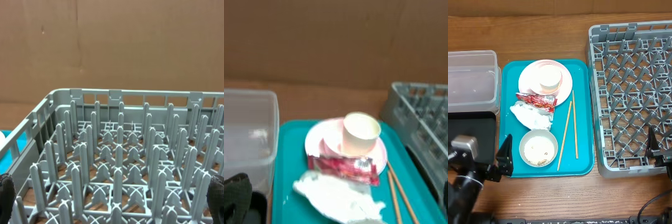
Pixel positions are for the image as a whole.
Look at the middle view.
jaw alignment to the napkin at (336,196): 2 centimeters to the left, 21 centimeters down.
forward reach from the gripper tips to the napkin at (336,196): 17 centimeters.
